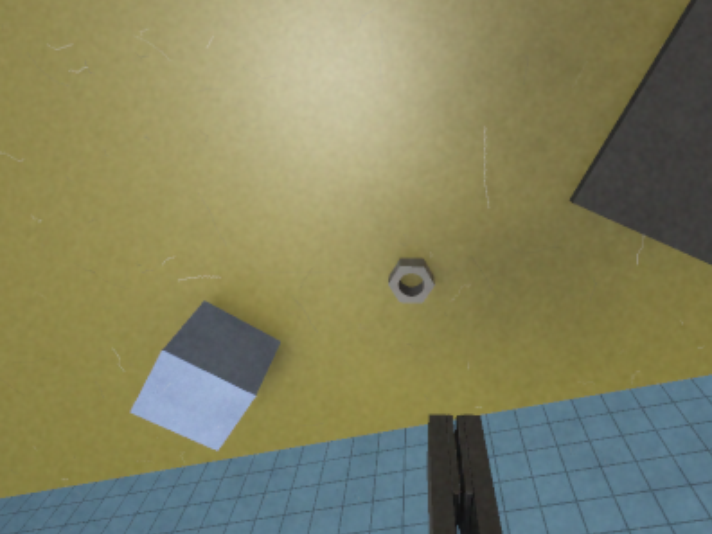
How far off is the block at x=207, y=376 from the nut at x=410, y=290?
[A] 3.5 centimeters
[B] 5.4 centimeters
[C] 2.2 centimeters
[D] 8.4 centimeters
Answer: [D] 8.4 centimeters
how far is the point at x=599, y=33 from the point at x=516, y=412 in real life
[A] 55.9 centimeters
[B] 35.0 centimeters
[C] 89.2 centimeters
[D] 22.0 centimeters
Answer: [A] 55.9 centimeters
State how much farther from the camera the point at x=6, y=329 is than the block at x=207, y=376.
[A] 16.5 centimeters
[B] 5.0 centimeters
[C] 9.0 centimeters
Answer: [B] 5.0 centimeters
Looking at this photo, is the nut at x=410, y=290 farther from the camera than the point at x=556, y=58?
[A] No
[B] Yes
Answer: [B] Yes
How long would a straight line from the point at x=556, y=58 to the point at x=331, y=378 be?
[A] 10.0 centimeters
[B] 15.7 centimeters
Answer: [B] 15.7 centimeters
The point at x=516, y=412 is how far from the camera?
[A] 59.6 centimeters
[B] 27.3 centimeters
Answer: [A] 59.6 centimeters
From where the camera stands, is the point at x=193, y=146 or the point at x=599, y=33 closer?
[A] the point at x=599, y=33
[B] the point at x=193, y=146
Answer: [A] the point at x=599, y=33
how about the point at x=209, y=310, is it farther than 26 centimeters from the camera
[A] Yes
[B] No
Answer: [B] No
